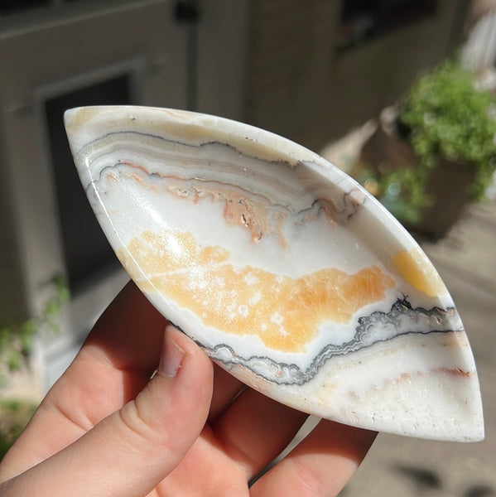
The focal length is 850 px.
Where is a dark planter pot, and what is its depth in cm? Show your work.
Pixel: (436, 185)
Opposite edges: (375, 132), (459, 216)
Apparent size = sqrt((459 - 375)^2 + (216 - 132)^2) = 119 px
Actual size: about 32.0 cm
Distance = focal length * actual size / apparent size = 850 * 32.0 / 119 = 228.6 cm
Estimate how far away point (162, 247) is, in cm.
116.8
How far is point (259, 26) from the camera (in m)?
1.77
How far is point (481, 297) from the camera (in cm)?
214.0
